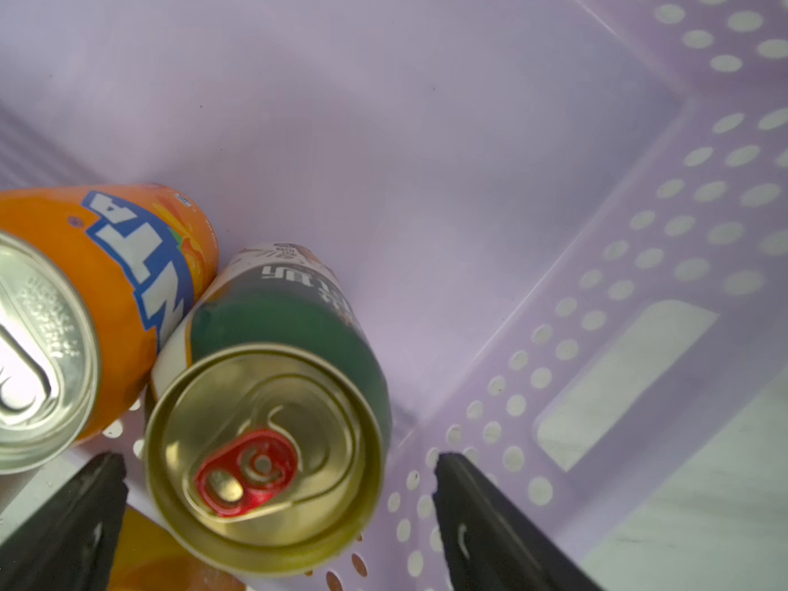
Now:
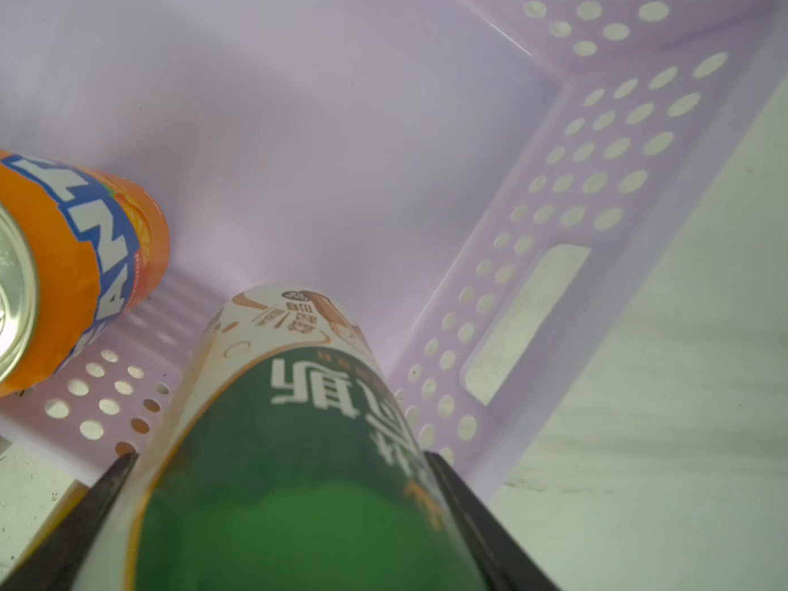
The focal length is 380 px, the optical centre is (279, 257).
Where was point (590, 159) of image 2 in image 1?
[719, 201]
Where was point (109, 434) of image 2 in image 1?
hidden
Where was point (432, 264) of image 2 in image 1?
[503, 294]
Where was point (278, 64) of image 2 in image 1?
[352, 65]
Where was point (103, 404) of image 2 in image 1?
hidden
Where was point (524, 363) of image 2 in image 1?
[619, 436]
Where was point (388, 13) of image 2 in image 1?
[483, 11]
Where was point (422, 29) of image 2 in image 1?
[521, 31]
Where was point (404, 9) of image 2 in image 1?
[503, 7]
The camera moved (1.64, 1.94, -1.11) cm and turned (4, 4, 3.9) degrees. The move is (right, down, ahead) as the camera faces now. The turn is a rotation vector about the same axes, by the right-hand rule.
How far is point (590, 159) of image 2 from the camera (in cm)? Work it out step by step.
Match in image 1: (719, 201)
Lens distortion: small
With the camera's turn undone = (719, 201) rotated by (-4, -4, -3.9) degrees = (654, 204)
Parallax in x = 654 - 590 = 64 px
Pixels from centre = 654 - 279 = 375 px
Depth = (focal length × move right - pixels from centre × move ahead) / parallax = (380 × 1.64 - 375 × (-1.11)) / 64 = (623.2 - (-416.25)) / 64 = 1039.45 / 64 = 16.2 cm
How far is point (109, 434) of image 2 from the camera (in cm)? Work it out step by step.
Match in image 1: hidden, so can't triangulate
Depth ≈ 14.6 cm
